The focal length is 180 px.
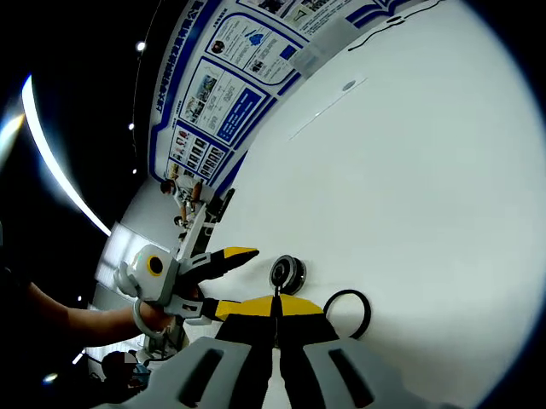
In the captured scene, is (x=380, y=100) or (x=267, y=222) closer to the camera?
(x=380, y=100)

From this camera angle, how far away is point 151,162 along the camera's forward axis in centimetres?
340.8

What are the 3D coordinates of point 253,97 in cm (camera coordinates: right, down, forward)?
(-28.8, -144.3, 196.7)

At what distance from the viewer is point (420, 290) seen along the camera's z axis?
7.9 cm

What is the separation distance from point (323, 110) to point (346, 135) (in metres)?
0.169

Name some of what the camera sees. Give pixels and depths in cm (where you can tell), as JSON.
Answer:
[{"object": "ring", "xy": [367, 314]}, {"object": "wheel", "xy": [287, 273], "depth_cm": 17.6}]

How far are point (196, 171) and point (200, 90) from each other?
73.20 inches

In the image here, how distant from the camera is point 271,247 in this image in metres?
0.266

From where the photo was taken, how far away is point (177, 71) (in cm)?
161.3

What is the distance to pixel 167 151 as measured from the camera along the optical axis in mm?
3057

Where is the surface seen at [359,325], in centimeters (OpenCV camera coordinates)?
(6.1, 8.5, 10.2)

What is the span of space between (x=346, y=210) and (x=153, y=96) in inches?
129.55

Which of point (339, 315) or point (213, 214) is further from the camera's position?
point (213, 214)

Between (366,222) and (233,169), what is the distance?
10.861 feet

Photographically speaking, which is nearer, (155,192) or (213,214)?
(213,214)

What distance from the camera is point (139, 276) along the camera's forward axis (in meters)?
0.163

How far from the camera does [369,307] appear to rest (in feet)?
0.339

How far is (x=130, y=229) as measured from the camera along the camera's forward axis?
3.339m
